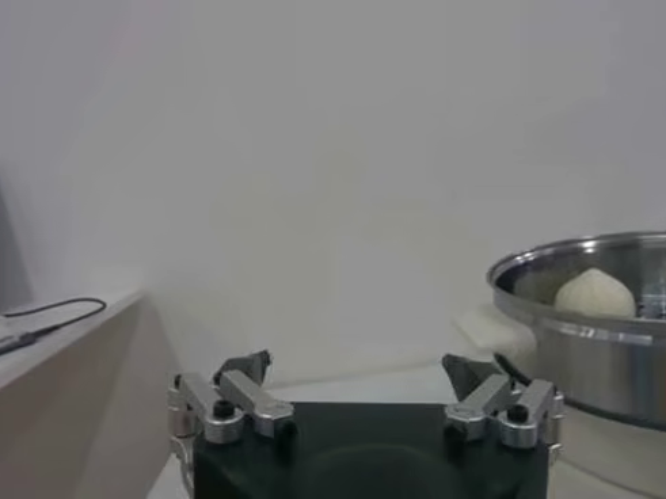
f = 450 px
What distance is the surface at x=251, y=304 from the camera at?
72.7 centimetres
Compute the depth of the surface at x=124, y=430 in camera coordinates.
76.1 centimetres
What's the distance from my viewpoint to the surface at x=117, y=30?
69.8 centimetres
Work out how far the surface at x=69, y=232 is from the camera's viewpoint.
73.2 centimetres
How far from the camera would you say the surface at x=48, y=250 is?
73.7 centimetres
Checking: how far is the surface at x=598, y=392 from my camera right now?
29.9 centimetres
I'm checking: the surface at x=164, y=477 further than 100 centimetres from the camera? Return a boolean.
false
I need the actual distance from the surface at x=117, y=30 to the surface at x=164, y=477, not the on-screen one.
65.5 centimetres
